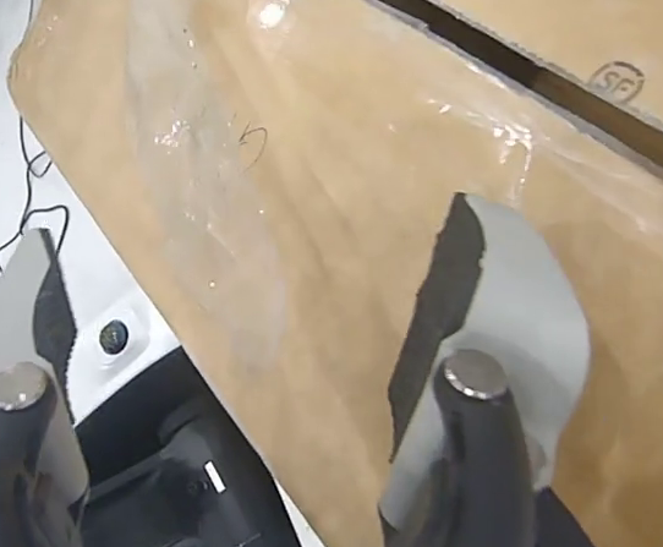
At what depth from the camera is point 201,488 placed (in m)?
0.80

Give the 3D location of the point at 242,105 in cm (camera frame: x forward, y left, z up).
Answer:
(18.2, 3.0, 5.2)

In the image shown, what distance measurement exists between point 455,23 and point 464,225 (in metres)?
0.08

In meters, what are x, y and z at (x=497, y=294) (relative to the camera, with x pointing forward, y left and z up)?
(0.087, -0.023, -0.003)

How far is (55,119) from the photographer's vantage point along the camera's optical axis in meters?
0.23

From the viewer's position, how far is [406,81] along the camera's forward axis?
156mm

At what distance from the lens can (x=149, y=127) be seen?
0.662ft

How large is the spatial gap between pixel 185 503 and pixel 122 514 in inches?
3.71

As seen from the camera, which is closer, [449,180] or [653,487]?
[653,487]

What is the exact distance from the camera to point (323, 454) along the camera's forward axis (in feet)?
0.52

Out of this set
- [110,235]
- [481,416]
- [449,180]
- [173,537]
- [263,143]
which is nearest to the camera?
[481,416]

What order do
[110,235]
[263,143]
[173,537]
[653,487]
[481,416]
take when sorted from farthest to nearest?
[173,537] → [110,235] → [263,143] → [653,487] → [481,416]

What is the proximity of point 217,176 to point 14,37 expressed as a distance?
1860 mm

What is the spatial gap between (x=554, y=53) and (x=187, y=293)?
124mm

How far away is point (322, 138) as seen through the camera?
16.7cm

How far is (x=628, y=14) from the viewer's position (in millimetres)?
130

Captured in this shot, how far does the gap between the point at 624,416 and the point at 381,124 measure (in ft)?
0.29

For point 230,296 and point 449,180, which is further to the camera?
point 230,296

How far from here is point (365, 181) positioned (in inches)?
6.28

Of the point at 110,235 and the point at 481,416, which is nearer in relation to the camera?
the point at 481,416

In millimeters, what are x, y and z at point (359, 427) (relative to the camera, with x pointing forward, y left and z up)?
(154, -5, -40)

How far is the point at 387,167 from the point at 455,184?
0.02 metres

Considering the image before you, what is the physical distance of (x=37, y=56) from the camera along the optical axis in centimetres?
24.2
